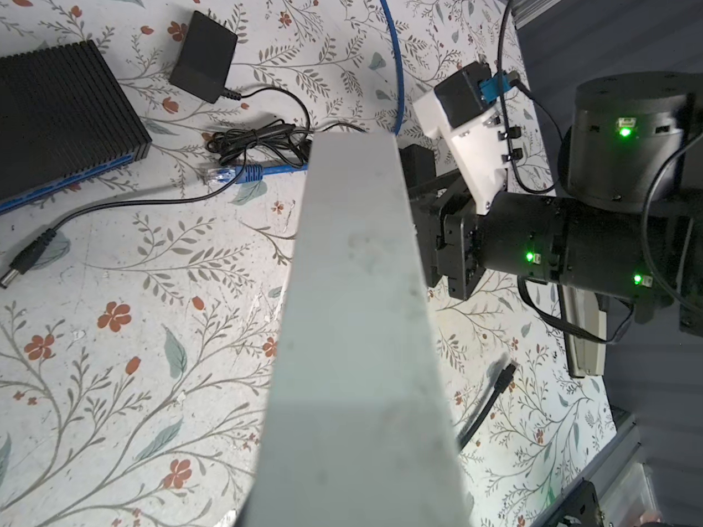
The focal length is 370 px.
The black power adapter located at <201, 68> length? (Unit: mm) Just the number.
54

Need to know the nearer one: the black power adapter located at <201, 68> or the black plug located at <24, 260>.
black plug

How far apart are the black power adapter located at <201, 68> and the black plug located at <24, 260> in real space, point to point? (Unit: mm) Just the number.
153

